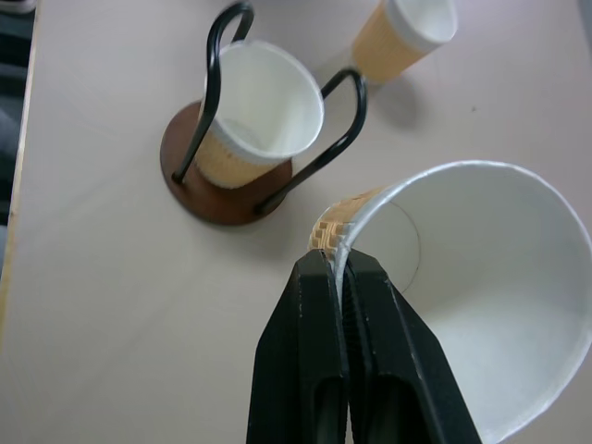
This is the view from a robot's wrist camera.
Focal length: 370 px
The tilted paper cup at 462,306 from the spot at pixel 369,334, distance?
0.086 m
The spot at pixel 571,336 from the spot at pixel 379,326, distance?
0.070 m
The spot at pixel 195,110 from the spot at pixel 93,280, distance?
0.147 m
The spot at pixel 570,216 from the spot at pixel 142,102, distance?
0.276 m
Need the closer of the tilted paper cup at 462,306 and the spot at pixel 369,334 to the camera.
the spot at pixel 369,334
From the camera's point of view, is the spot at pixel 195,110 or the spot at pixel 570,216 farther away?
the spot at pixel 195,110
How far does the camera sit from the spot at pixel 571,336?
0.098 m
